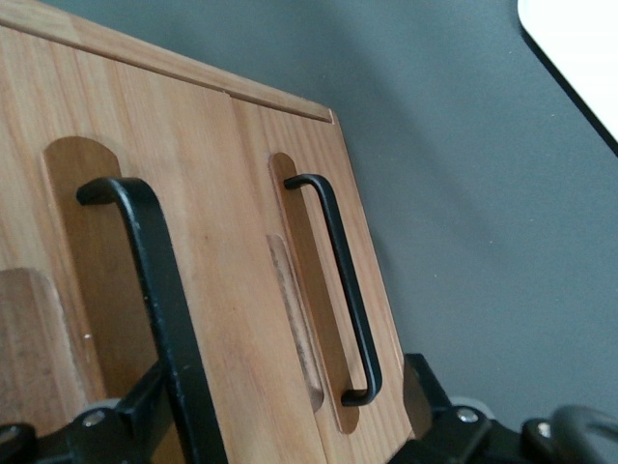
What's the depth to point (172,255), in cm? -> Looks like 13.3 cm.
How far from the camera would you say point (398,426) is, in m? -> Close to 0.329 m.
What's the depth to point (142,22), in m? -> 0.514 m or so.
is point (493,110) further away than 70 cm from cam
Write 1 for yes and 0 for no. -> 0
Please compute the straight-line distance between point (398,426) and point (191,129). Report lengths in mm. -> They're about 298 mm apart.
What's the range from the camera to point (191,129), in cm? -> Maybe 20.7 cm.
